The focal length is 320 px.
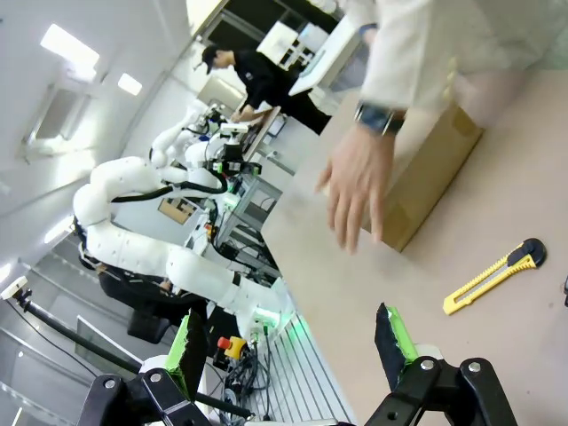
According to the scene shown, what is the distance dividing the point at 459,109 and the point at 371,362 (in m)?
0.40

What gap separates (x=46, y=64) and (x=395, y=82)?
8.385 feet

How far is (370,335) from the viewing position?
0.46 metres

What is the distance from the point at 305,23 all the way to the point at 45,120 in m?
4.86

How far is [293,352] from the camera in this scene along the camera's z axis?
846 mm

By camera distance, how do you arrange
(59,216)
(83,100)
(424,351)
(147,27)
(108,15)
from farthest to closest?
(59,216) → (147,27) → (83,100) → (108,15) → (424,351)

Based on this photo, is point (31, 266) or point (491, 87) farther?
point (31, 266)

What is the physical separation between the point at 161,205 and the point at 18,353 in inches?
90.51

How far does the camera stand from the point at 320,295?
62.8 centimetres

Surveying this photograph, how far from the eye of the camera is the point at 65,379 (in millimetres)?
2581

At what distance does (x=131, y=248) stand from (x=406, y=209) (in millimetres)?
704

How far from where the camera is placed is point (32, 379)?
7.423 ft

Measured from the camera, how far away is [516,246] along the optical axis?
0.31 metres

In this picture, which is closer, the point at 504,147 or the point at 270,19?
the point at 504,147

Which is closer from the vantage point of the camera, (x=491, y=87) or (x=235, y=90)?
(x=491, y=87)

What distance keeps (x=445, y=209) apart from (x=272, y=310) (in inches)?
25.96

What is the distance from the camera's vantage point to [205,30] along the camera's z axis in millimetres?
5187

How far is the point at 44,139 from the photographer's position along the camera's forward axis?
7.590 ft

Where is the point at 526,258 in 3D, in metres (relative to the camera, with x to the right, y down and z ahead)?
(0.265, 0.040, 0.283)

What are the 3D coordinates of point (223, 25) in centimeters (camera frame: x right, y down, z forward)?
(-113.5, -367.1, 521.6)

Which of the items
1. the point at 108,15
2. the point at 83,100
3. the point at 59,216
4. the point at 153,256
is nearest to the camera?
the point at 153,256

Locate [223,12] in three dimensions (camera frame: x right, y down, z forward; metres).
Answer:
(-1.137, -3.912, 5.121)

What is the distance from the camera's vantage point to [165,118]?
5.45m
